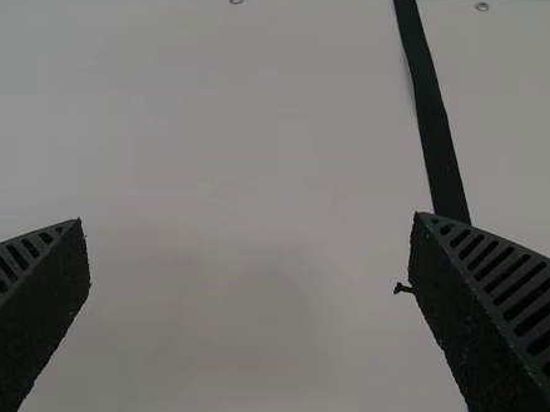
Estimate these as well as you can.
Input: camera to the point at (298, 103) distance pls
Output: 42 centimetres
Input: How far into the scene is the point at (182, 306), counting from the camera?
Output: 30 centimetres
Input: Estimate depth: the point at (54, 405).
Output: 26 centimetres
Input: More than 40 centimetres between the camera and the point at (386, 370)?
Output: no
